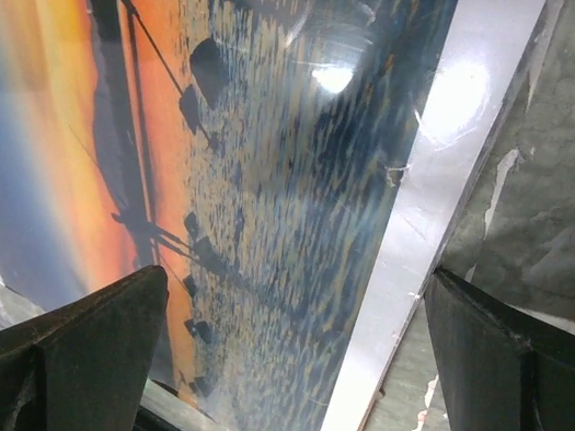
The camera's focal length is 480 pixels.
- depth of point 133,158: 20 centimetres
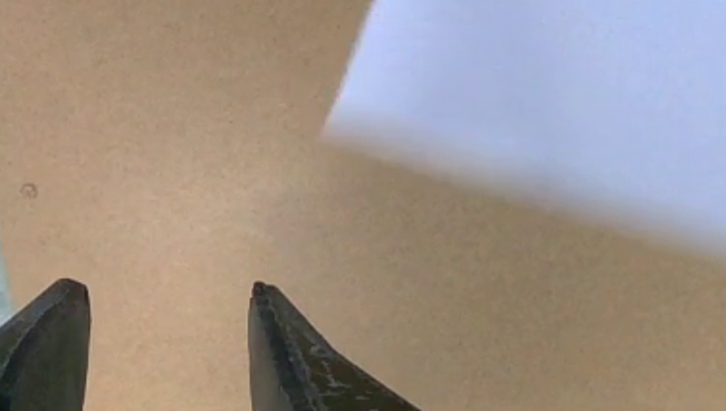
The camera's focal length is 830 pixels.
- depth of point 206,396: 28 centimetres
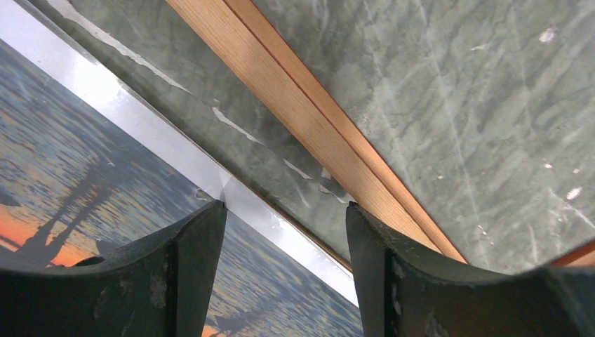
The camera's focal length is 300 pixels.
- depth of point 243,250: 17 centimetres
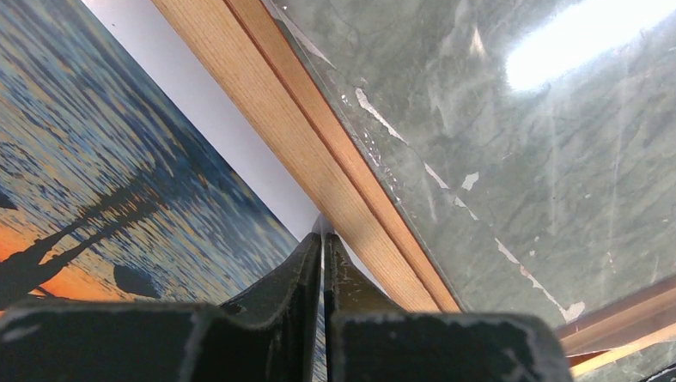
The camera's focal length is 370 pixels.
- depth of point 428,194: 15 centimetres
